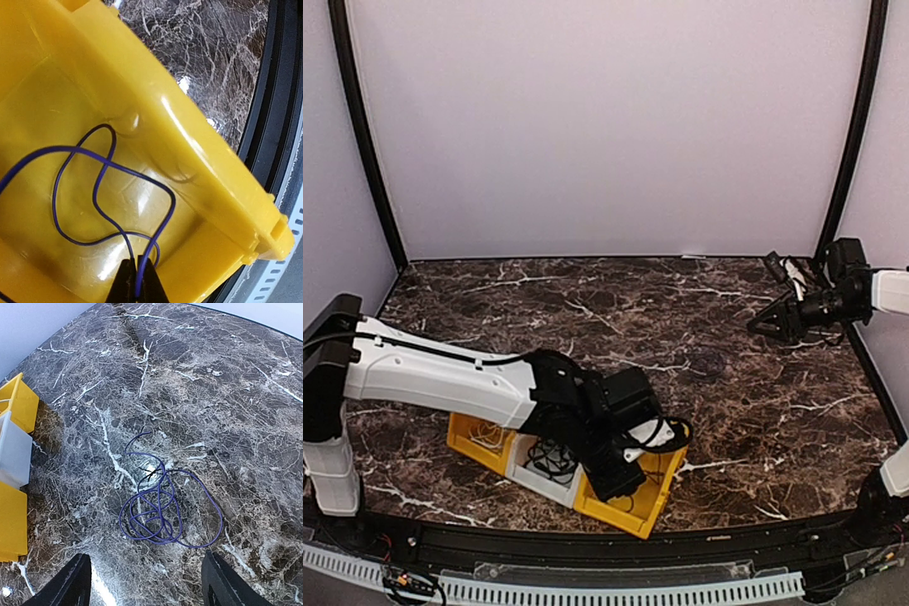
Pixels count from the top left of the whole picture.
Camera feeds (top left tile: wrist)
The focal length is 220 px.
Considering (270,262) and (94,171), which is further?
(270,262)

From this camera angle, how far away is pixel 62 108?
0.356 ft

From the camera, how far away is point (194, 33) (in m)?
0.13

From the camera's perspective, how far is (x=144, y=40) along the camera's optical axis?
121 mm

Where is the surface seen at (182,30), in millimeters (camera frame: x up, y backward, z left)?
(79, -127, -22)

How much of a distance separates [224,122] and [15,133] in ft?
0.42

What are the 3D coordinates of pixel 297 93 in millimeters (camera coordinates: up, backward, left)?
(50, -158, -130)

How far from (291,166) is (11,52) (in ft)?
0.68

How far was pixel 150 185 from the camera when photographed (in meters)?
0.12

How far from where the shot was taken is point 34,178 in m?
0.11

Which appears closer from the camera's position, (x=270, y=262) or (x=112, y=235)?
(x=112, y=235)

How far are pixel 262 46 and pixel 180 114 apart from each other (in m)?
0.15

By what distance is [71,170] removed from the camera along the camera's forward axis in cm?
11.3

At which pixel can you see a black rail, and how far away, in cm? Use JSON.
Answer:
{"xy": [286, 94], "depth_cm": 15.5}

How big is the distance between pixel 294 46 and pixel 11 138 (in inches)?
9.28

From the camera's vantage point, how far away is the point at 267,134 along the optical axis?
151mm

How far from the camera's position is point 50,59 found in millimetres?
103

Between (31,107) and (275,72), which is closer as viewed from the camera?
(31,107)
